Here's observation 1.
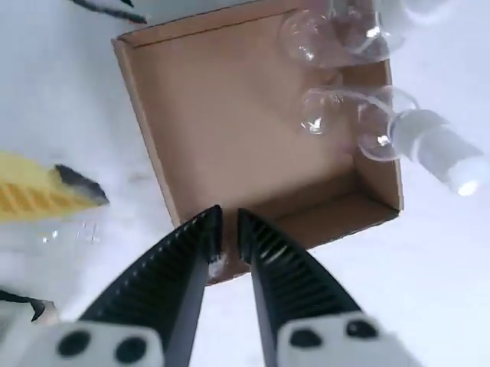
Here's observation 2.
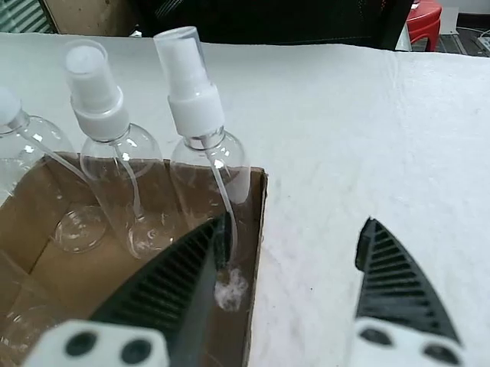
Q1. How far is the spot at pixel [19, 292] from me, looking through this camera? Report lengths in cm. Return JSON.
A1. {"value_cm": 22}

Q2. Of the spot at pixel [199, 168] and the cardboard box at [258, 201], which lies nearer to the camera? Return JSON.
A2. {"value": "spot at pixel [199, 168]"}

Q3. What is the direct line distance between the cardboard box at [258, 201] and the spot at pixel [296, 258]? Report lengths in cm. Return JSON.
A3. {"value_cm": 5}

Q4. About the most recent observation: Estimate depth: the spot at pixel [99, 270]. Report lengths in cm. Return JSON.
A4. {"value_cm": 23}

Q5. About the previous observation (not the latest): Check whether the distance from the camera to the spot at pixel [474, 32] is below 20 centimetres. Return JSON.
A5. {"value": false}

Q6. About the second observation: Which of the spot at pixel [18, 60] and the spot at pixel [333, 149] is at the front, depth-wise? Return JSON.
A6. {"value": "spot at pixel [333, 149]"}

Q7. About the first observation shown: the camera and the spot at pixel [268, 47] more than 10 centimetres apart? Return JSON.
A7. {"value": true}

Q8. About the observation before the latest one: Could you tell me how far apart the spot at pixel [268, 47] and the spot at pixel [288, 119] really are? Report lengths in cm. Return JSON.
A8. {"value_cm": 6}

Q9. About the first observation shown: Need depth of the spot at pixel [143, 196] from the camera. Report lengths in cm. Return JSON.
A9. {"value_cm": 27}

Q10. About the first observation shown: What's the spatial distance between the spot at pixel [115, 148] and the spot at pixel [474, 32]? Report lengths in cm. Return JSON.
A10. {"value_cm": 31}

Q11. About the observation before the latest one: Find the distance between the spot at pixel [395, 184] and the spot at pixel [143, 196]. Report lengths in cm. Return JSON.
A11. {"value_cm": 19}

